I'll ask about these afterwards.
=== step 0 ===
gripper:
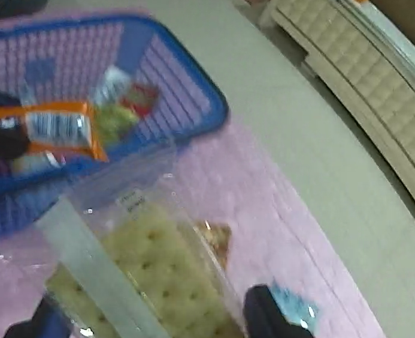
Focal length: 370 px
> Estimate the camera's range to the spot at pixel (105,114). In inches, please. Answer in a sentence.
The range from the camera to the spot at pixel (105,114) is 15.3 inches.
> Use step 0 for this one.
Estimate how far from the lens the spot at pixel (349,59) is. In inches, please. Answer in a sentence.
The camera depth at the spot at pixel (349,59) is 55.3 inches.
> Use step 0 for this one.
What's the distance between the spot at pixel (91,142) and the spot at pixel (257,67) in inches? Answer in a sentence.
A straight line from the spot at pixel (91,142) to the spot at pixel (257,67) would be 54.1 inches long.
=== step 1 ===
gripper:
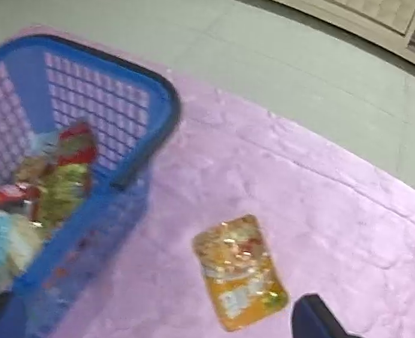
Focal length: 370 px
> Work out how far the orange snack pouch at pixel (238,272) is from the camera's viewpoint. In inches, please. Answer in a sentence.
As far as I can tell, the orange snack pouch at pixel (238,272) is 11.3 inches from the camera.
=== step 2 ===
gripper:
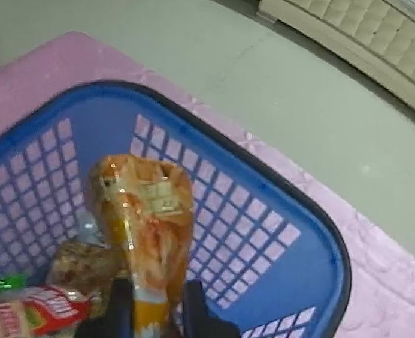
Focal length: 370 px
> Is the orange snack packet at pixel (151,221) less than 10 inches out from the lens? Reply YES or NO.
YES
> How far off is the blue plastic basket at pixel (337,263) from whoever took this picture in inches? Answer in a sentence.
The camera is separated from the blue plastic basket at pixel (337,263) by 6.3 inches.
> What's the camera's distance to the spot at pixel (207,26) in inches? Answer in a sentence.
The camera sees the spot at pixel (207,26) at a depth of 49.9 inches.
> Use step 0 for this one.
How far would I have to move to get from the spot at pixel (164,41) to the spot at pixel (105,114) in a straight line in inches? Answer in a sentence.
From the spot at pixel (164,41) to the spot at pixel (105,114) it is 4.0 inches.
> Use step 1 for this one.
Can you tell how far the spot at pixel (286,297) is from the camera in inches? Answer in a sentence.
The camera sees the spot at pixel (286,297) at a depth of 11.2 inches.
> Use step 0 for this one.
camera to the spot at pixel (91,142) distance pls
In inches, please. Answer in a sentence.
From where the picture was taken, the spot at pixel (91,142) is about 5.9 inches away.
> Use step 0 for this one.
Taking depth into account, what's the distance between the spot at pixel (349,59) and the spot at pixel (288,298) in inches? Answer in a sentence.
The straight-line distance between the spot at pixel (349,59) and the spot at pixel (288,298) is 51.7 inches.
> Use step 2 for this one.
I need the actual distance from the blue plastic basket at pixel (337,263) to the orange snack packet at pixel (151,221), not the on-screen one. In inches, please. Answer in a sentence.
A straight line from the blue plastic basket at pixel (337,263) to the orange snack packet at pixel (151,221) would be 3.7 inches long.
